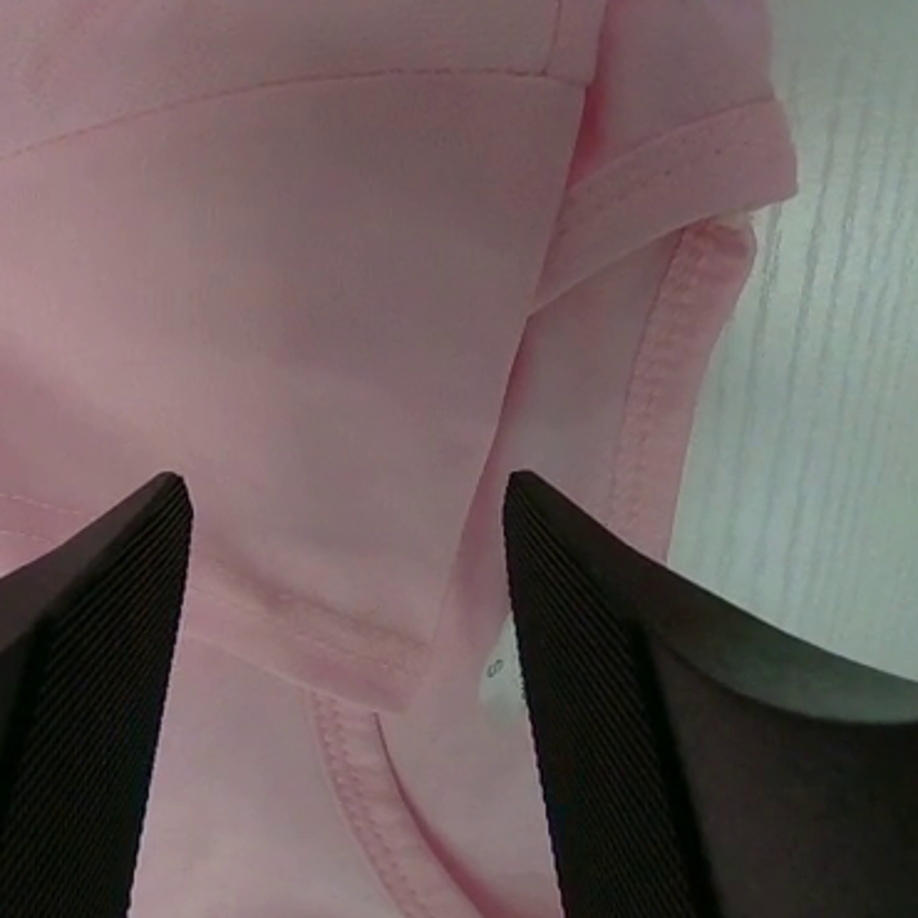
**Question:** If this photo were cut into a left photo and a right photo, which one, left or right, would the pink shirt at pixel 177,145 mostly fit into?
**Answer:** left

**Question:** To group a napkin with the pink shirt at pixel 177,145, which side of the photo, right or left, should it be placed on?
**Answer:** left

